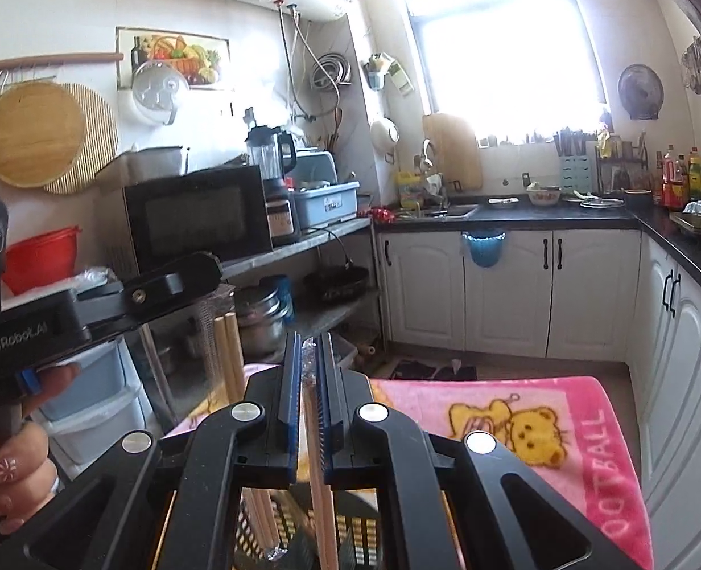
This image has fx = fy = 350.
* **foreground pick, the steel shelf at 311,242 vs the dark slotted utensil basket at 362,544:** The dark slotted utensil basket
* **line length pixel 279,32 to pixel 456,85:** 1.09 meters
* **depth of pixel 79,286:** 0.62 meters
